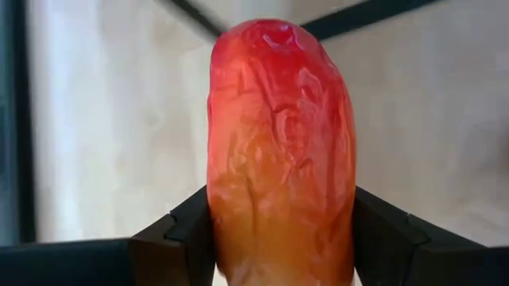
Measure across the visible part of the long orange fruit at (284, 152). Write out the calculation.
Physical size ≈ 4.8 cm
Endpoints: (208, 151), (354, 154)
Apparent size = √((354 - 208)² + (154 - 151)²) = 146 px
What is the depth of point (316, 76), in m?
0.08
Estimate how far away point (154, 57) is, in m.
0.23
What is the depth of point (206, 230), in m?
0.08
